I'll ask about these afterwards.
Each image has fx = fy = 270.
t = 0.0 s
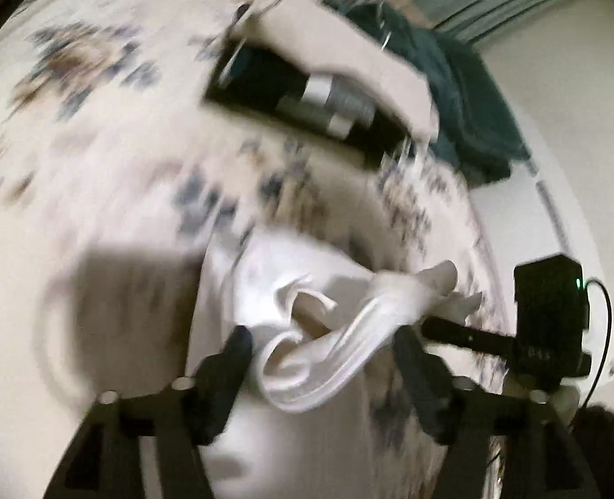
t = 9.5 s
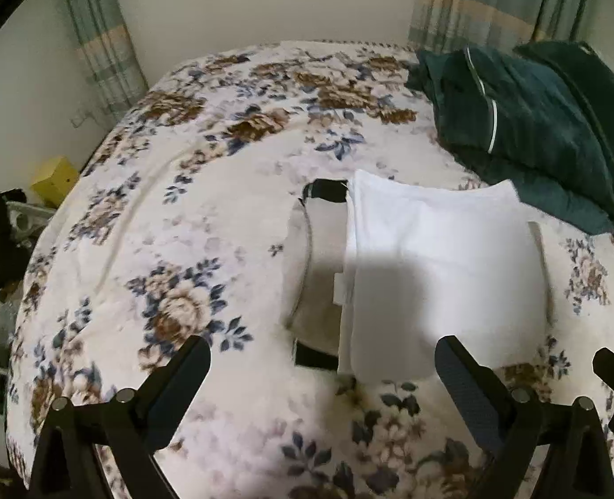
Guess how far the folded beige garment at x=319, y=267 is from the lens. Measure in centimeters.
25.5 cm
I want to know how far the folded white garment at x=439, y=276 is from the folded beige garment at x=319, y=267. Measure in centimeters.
11.3 cm
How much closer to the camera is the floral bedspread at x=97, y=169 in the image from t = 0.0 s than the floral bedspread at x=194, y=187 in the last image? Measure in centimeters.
30.9 cm
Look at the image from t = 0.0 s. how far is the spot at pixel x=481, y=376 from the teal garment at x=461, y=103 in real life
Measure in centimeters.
82.9 cm
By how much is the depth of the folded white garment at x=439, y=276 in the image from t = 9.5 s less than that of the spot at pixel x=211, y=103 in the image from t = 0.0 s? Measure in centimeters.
6.8 cm
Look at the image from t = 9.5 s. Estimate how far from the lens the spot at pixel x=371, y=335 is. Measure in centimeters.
21.3 cm
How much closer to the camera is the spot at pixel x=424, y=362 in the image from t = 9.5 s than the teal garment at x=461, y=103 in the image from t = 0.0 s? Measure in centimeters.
49.0 cm
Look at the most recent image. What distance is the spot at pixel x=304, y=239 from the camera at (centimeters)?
27.6 cm
